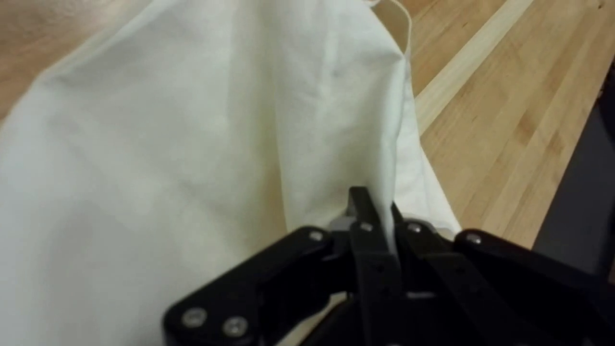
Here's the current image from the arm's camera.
farther from camera: the point at [190, 50] or the point at [197, 316]?
(A) the point at [197, 316]
(B) the point at [190, 50]
Answer: B
Ranking the bag at pixel [168, 158] and the point at [523, 110] by distance from the camera, which comes out farther?
(A) the bag at pixel [168, 158]
(B) the point at [523, 110]
Answer: B
In this picture, how far from the camera is the point at [133, 76]?
(A) 2 in
(B) 4 in
(C) 7 in
Answer: C
How far from the camera would you say the point at [90, 290] is?
(A) 7 in
(B) 13 in
Answer: A
Say how far the point at [61, 114] is from the bag at pixel [168, 158].
(A) 2 in
(B) 1 in
Answer: A
Estimate the camera's range to the point at [61, 114].
(A) 7 in
(B) 3 in
Answer: A
Distance of the point at [204, 221] from the lens?
(A) 8 in
(B) 17 in
(C) 5 in
(D) 12 in
Answer: A
